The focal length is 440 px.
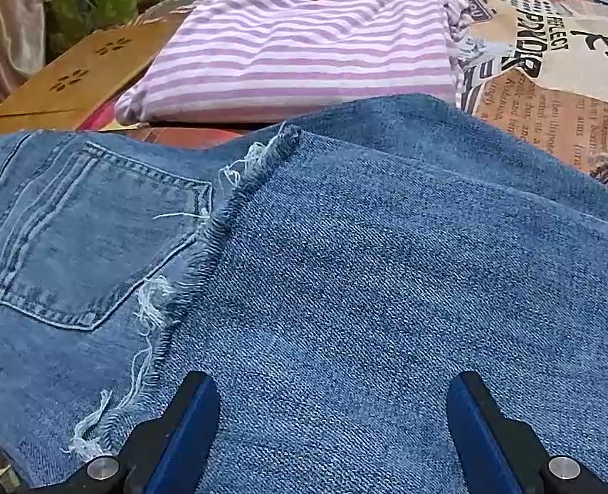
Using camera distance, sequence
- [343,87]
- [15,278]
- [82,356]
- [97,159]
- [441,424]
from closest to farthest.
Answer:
[441,424] < [82,356] < [15,278] < [97,159] < [343,87]

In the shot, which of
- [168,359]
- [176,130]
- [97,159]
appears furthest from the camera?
[176,130]

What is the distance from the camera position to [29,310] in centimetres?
18.9

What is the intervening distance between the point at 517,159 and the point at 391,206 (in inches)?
2.93

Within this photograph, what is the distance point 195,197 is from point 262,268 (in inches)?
3.81

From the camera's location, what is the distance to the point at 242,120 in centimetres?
33.4

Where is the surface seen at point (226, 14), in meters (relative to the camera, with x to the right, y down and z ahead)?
(-0.074, -0.214, 0.360)

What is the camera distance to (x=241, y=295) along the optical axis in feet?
0.468

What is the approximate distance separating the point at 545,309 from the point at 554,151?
202mm

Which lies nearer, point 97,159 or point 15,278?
point 15,278

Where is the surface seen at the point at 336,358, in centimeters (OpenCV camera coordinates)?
(0.9, 3.2, 12.5)

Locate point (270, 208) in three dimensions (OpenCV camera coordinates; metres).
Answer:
(-0.012, -0.014, 0.157)

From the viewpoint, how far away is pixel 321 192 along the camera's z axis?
0.159 meters

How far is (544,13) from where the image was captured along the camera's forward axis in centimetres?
51.2

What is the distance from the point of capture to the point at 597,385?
0.106 m

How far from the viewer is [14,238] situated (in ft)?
0.726

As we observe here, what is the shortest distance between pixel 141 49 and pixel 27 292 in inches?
26.57

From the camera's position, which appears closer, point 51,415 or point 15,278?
point 51,415

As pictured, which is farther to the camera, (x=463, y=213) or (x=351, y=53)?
(x=351, y=53)

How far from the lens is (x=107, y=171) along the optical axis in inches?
9.77

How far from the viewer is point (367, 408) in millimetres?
113

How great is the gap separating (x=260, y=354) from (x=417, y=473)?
0.189ft

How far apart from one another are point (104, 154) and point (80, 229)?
6.2cm
